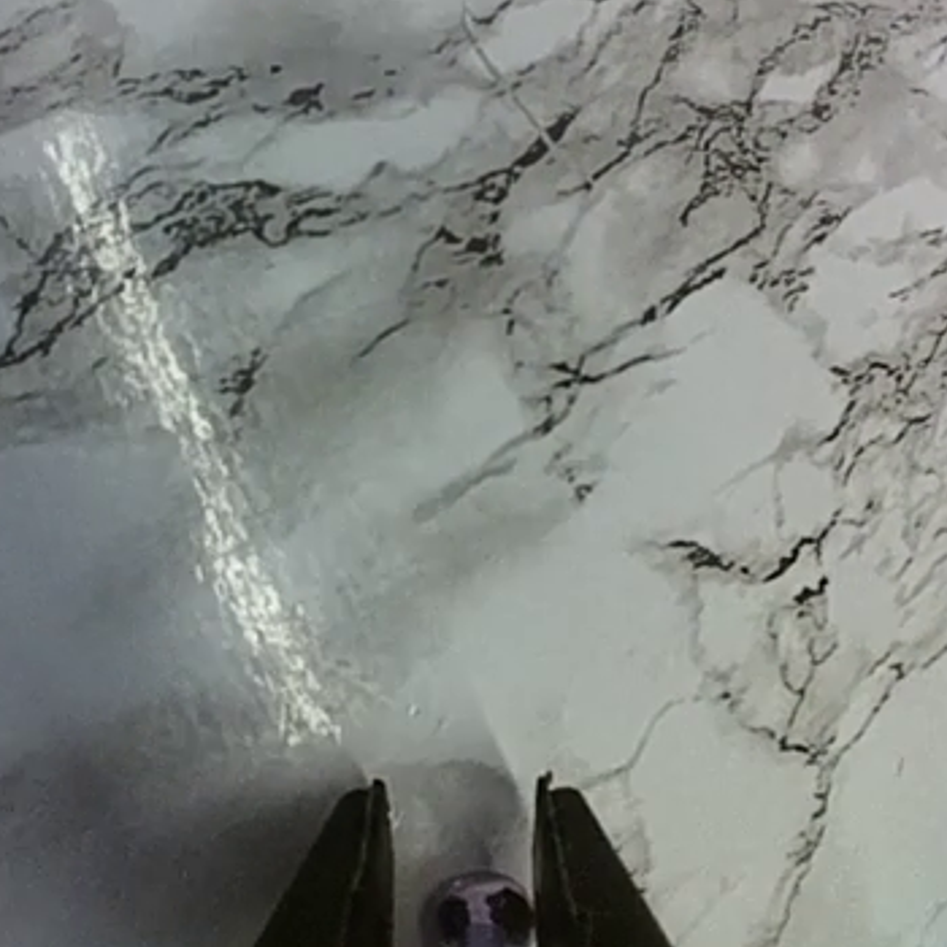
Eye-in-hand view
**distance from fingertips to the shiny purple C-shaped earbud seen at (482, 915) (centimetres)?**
Roughly 1.5 cm.

